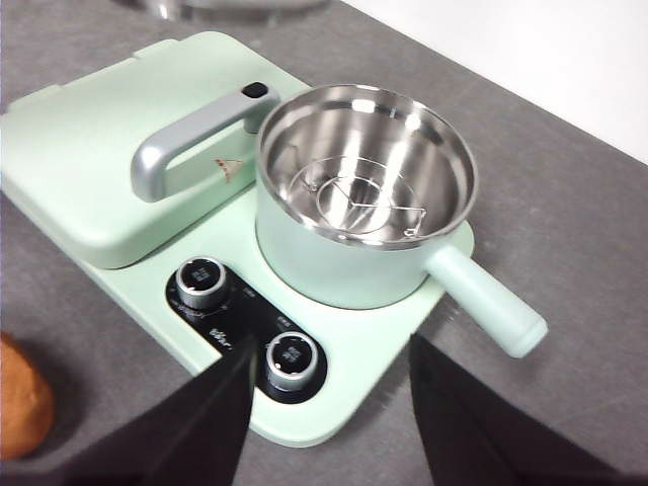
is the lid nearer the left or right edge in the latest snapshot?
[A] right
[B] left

B

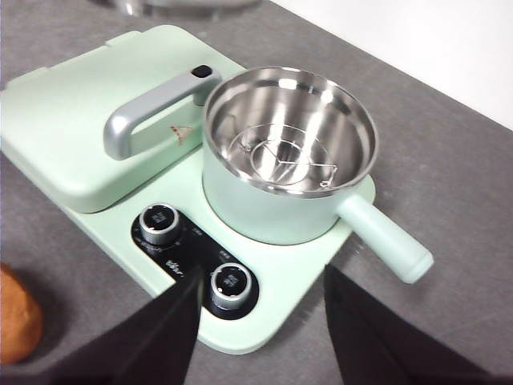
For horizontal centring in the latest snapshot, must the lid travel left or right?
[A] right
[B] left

A

